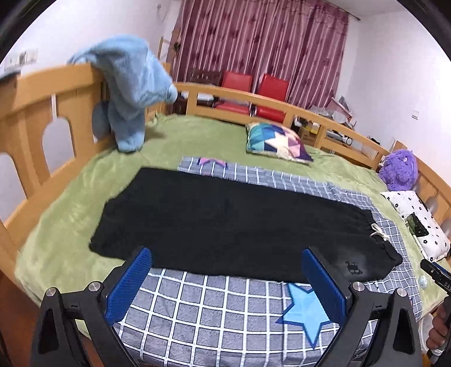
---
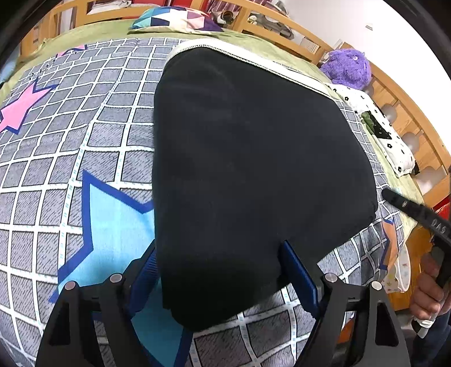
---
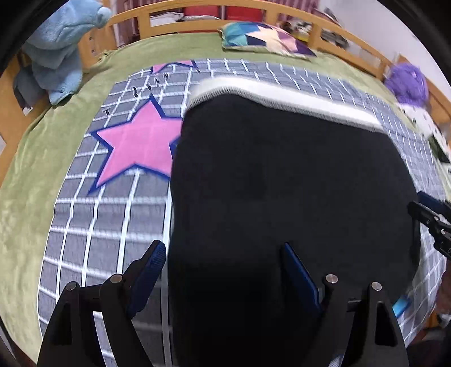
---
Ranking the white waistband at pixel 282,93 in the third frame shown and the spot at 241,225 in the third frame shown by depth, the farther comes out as the white waistband at pixel 282,93 in the third frame shown.
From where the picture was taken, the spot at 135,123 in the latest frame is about 0.222 m away.
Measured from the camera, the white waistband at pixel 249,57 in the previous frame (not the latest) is 0.194 m away.
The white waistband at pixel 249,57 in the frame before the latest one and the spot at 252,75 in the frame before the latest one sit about 0.039 m from each other.
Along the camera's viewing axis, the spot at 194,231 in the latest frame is 0.105 m out.
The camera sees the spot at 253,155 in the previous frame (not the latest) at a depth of 0.137 m.
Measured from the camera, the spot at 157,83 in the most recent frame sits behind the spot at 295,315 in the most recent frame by 0.197 m.
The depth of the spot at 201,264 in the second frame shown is 0.087 m.
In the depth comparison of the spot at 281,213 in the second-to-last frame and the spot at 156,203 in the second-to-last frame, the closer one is the spot at 156,203 in the second-to-last frame.
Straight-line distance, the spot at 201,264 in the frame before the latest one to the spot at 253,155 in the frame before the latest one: 0.089 m.
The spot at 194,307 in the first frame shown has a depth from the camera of 0.263 m.
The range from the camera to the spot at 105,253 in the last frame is 0.124 m.
